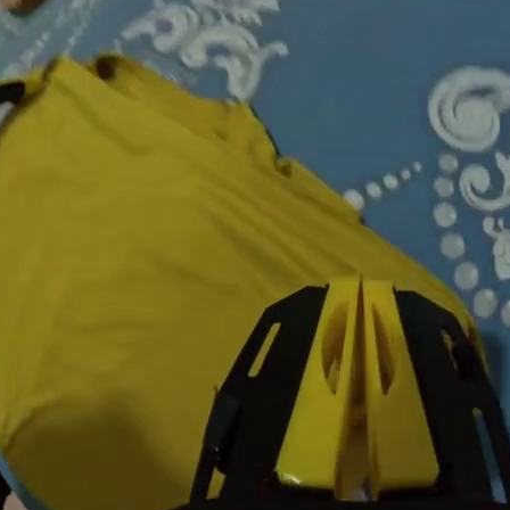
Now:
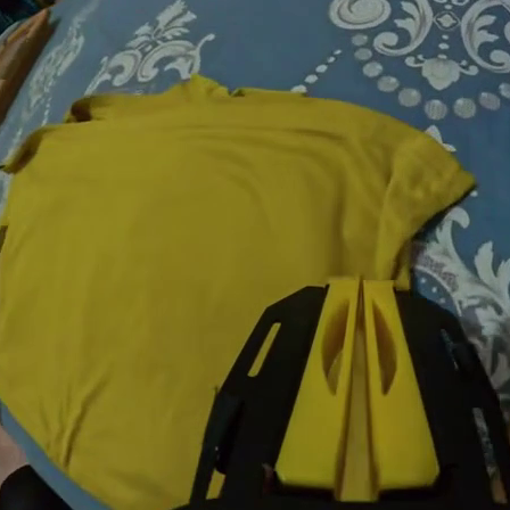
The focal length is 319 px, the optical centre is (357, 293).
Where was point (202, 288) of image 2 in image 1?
[177, 389]
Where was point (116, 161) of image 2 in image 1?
[121, 165]
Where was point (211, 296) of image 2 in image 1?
[185, 402]
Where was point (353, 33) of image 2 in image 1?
[445, 150]
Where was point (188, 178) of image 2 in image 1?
[193, 252]
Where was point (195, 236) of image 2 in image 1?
[183, 330]
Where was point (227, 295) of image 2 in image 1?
[201, 411]
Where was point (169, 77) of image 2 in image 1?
[215, 79]
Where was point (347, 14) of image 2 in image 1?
[449, 115]
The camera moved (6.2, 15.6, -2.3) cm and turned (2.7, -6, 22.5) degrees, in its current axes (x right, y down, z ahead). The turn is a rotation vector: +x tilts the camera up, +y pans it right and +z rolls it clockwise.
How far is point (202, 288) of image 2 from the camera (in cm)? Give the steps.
Same point in image 1: (177, 389)
Lens distortion: too large to triangulate
Depth ≈ 29.0 cm
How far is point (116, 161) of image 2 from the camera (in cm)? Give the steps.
Same point in image 1: (121, 165)
Lens distortion: too large to triangulate
Depth ≈ 34.0 cm
